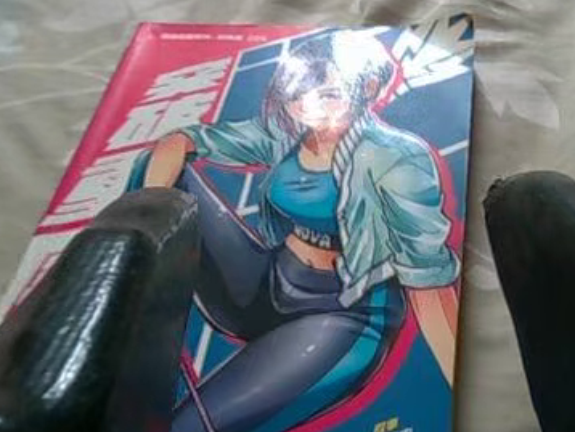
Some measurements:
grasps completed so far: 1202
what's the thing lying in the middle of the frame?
a comic or manga-style book
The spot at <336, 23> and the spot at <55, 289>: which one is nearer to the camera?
the spot at <55, 289>
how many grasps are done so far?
1202 grasps have been completed so far.
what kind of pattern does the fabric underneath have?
faint leaf or floral shapes
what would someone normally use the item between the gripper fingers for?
It's normally used for reading.
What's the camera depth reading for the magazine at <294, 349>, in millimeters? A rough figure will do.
190 mm
